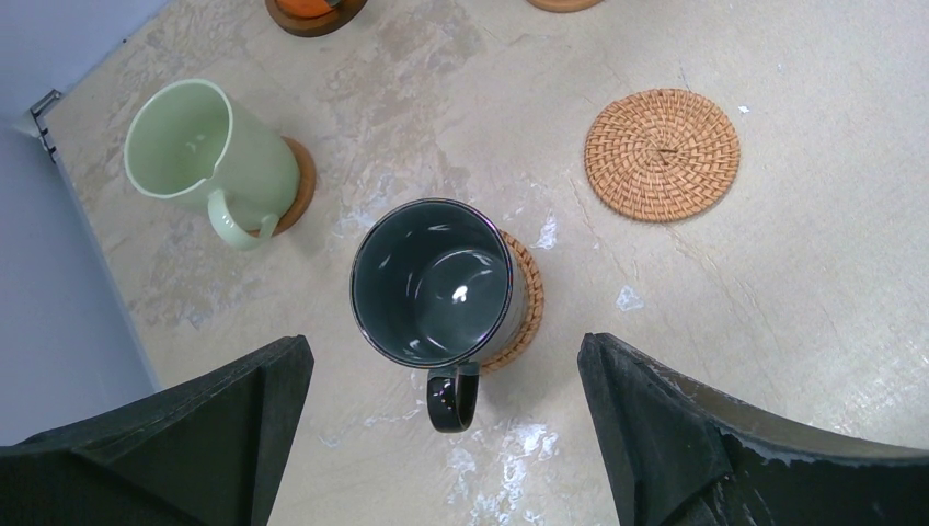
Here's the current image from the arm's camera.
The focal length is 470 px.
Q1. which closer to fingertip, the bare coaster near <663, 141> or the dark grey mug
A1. the dark grey mug

